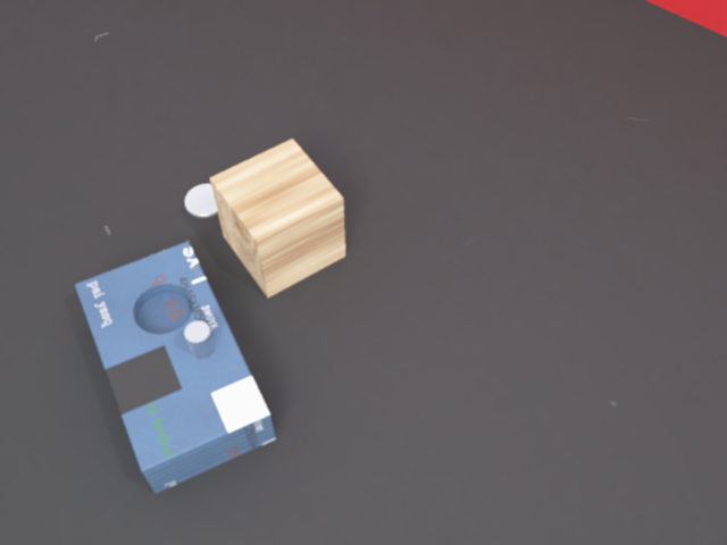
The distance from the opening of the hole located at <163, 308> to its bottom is 0.2 inches.
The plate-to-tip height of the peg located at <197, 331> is 0.5 inches.
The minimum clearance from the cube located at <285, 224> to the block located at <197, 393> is 0.7 inches.
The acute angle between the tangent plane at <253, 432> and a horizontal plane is 90 degrees.
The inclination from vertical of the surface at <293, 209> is 90 degrees.
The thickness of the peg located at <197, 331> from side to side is 0.3 inches.
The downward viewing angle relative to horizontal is 55 degrees.
